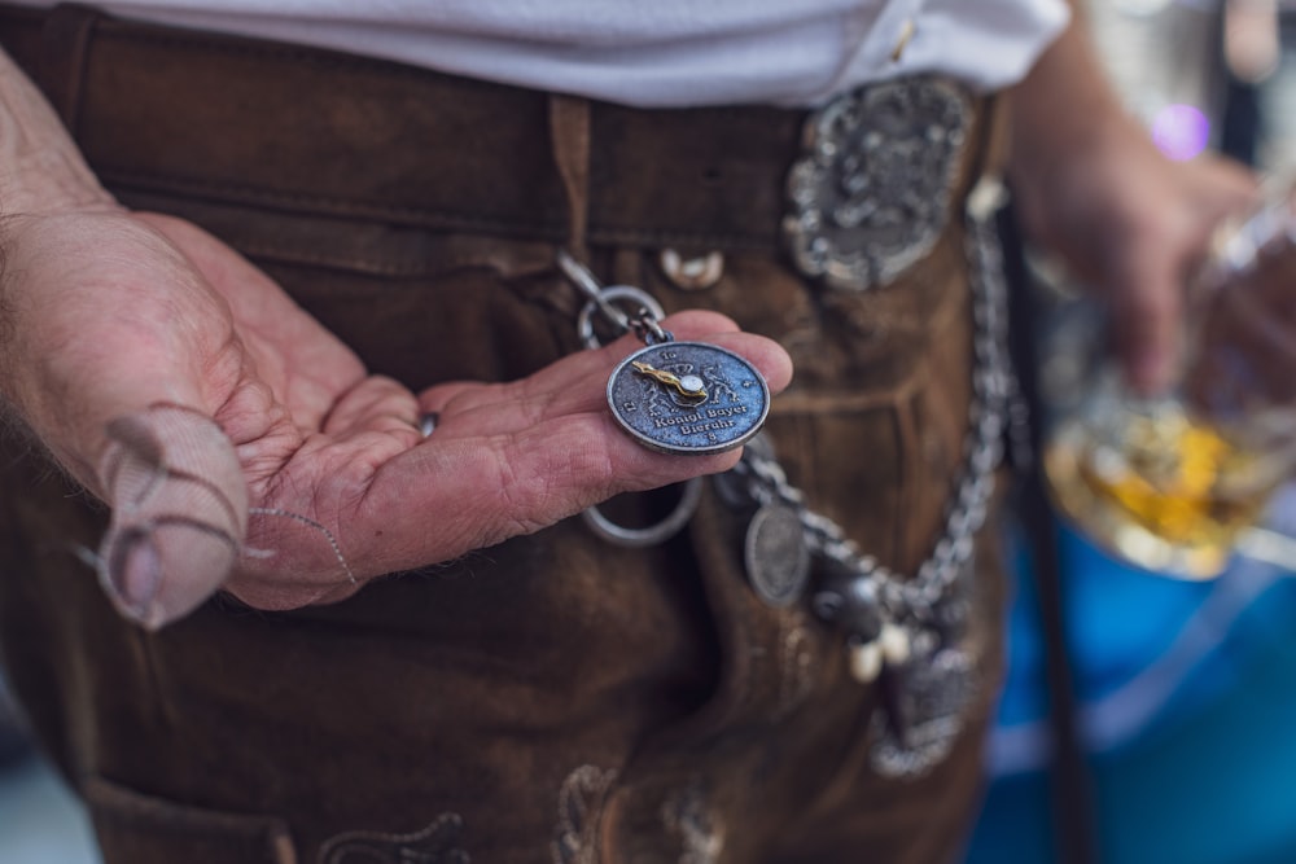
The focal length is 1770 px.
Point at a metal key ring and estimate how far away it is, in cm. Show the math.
Pixel: (651, 530)
Endpoints: (599, 535), (701, 499)
Apparent span = sqrt((701 - 599)**2 + (535 - 499)**2) = 108 px
Physical span ~ 3.7 cm
Distance = focal length * physical span / apparent span = 1770 * 3.7 / 108 = 60.6 cm
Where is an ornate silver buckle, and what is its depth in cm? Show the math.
Pixel: (876, 180)
Endpoints: (817, 276), (938, 79)
Apparent span = sqrt((938 - 817)**2 + (276 - 79)**2) = 231 px
Physical span ~ 8.3 cm
Distance = focal length * physical span / apparent span = 1770 * 8.3 / 231 = 63.6 cm
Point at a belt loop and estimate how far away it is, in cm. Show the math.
Pixel: (573, 163)
Endpoints: (565, 95), (582, 261)
Apparent span = sqrt((582 - 565)**2 + (261 - 95)**2) = 167 px
Physical span ~ 5.5 cm
Distance = focal length * physical span / apparent span = 1770 * 5.5 / 167 = 58.3 cm
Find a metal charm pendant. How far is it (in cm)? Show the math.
Pixel: (688, 398)
Endpoints: (608, 390), (769, 406)
Apparent span = sqrt((769 - 608)**2 + (406 - 390)**2) = 162 px
Physical span ~ 4.8 cm
Distance = focal length * physical span / apparent span = 1770 * 4.8 / 162 = 52.4 cm
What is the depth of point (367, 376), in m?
0.59
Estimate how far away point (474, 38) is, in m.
0.58
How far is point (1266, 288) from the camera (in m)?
0.83
